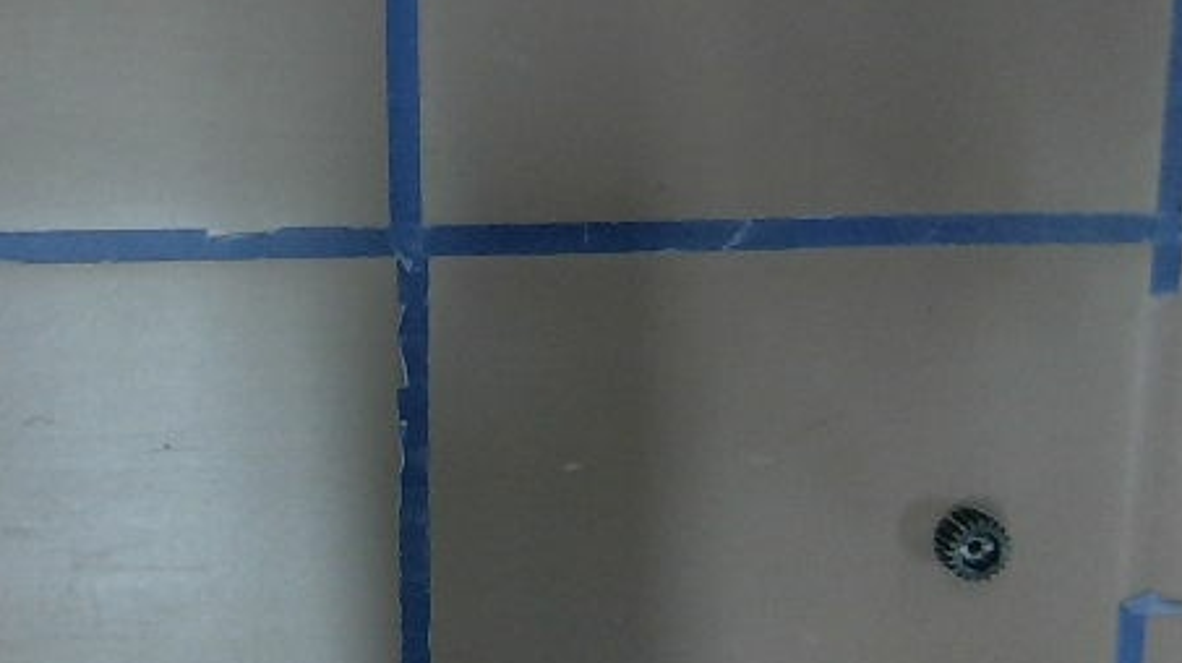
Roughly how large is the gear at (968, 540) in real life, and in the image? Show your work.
Actual span ≈ 2.5 cm
Endpoints: (944, 516), (998, 570)
Apparent span = √((998 - 944)² + (570 - 516)²) = 76 px
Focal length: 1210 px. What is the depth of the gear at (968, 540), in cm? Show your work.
Distance from the camera = focal length × actual span / apparent span = 1210 × 2.5 / 76 = 39.8 cm
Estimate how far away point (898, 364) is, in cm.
39.1
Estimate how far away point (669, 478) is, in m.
0.395
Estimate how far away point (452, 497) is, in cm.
39.5
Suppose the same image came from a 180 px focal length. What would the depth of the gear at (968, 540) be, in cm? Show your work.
Distance from the camera = focal length × actual span / apparent span = 180 × 2.5 / 76 = 5.9 cm
